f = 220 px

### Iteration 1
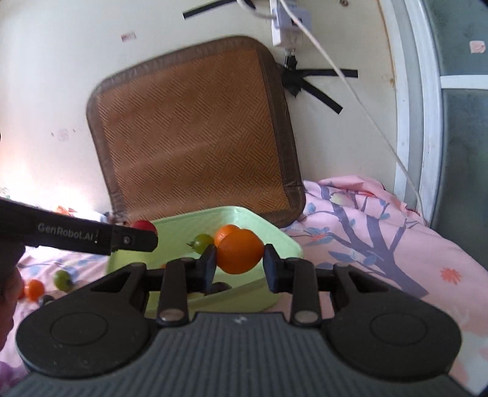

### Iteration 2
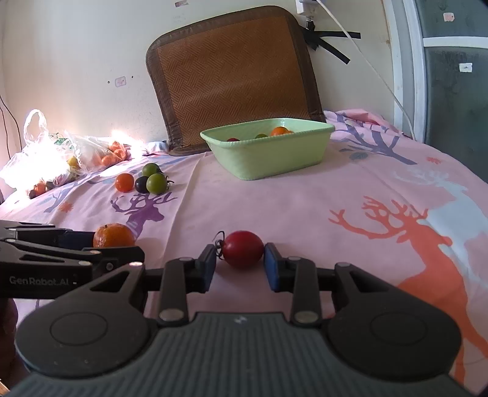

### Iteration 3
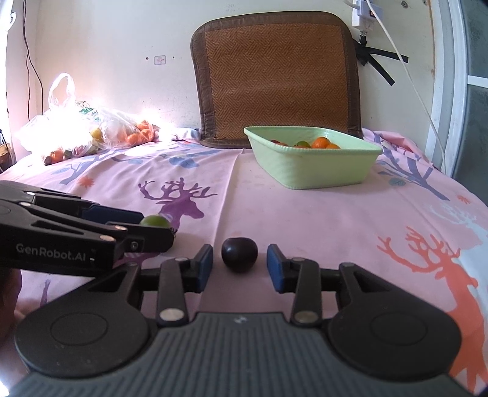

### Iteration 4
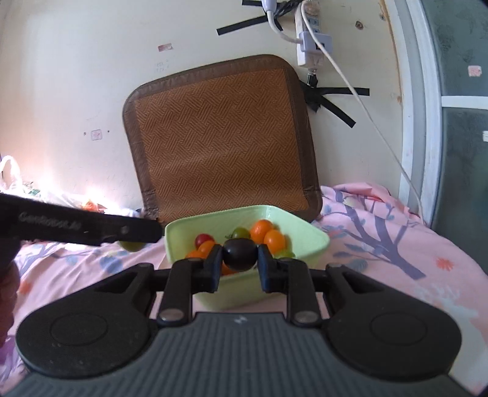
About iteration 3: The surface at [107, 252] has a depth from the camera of 8.8 centimetres.
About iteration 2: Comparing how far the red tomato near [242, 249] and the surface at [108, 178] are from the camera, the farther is the surface at [108, 178].
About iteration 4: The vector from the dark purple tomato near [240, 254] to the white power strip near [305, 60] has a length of 40.6 centimetres.
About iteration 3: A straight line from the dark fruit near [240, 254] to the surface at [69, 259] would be 9.7 centimetres long.
